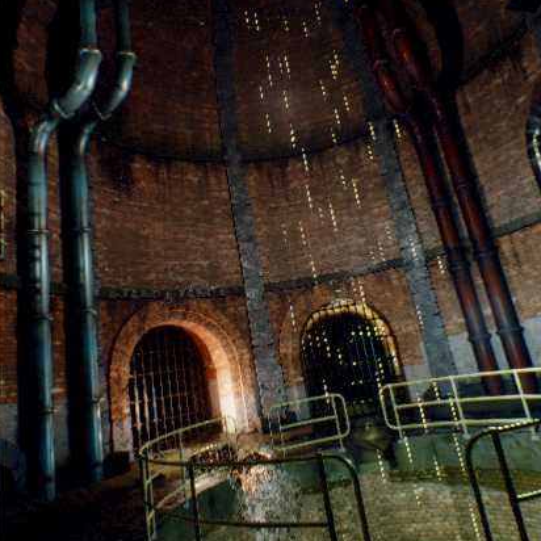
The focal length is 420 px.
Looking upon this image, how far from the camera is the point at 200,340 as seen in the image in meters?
15.8

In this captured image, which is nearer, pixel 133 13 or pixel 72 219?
pixel 72 219

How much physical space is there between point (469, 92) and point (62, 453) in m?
14.9

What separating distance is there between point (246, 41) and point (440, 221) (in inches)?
386

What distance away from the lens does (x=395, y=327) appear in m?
13.8

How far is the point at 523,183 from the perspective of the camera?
38.2ft

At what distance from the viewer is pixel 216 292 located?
1391 cm

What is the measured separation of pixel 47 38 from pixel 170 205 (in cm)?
578

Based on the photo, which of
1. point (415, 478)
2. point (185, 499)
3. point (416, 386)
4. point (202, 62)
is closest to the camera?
point (185, 499)

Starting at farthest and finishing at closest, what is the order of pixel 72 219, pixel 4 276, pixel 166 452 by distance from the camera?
pixel 166 452
pixel 72 219
pixel 4 276

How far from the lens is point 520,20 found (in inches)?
449

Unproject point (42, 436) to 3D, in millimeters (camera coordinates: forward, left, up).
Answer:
(8694, 4672, -3396)

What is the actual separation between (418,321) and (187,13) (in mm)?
13292

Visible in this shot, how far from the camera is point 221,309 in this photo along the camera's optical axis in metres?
13.9

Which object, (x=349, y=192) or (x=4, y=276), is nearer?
(x=4, y=276)

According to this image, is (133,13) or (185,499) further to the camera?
(133,13)

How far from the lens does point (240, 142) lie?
1584 centimetres

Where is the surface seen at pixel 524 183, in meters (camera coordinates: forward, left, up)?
(11.61, -7.04, 2.43)

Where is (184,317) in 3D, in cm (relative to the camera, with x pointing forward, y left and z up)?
(1328, 271, -145)

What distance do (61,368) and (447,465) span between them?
30.2 feet

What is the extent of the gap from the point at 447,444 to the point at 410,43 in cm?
1055

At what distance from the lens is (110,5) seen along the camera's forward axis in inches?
520

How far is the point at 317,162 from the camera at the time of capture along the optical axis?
15.7 metres
